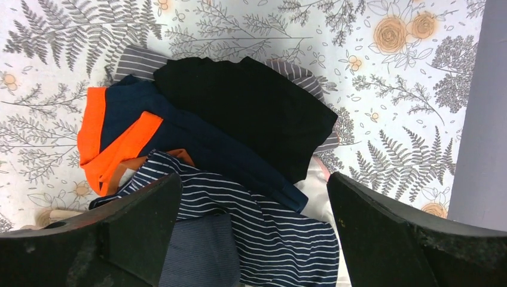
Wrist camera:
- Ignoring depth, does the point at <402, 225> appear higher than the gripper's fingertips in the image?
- no
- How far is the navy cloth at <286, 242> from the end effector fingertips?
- 13.6 cm
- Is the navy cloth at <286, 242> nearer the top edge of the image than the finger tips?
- no
